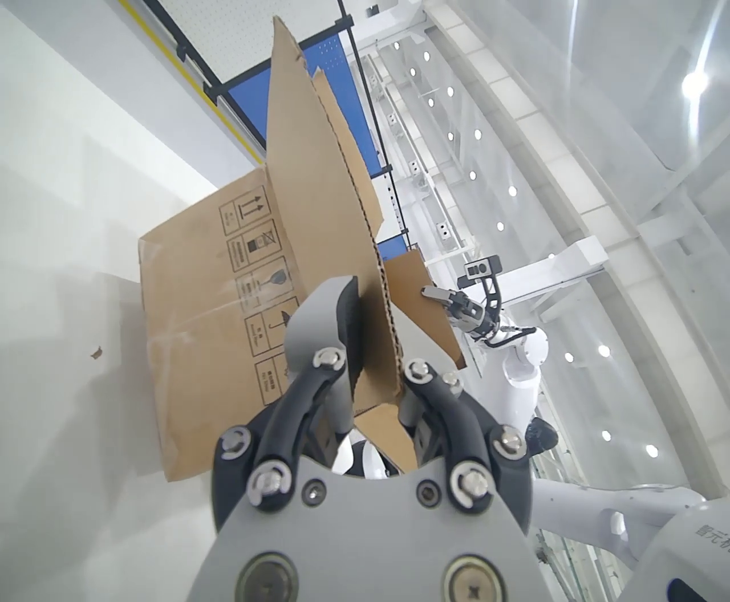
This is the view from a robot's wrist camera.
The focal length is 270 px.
(1) From the camera, how far is point (477, 99) (m)? Number only.
Solution: 6.58
(2) From the camera, how far is point (466, 520) (m)? Number only.
Solution: 0.06
(3) From the camera, how far is point (453, 222) (m)? Number only.
Solution: 7.21
(4) From the camera, how far is point (648, 343) (m)? Number only.
Solution: 5.36
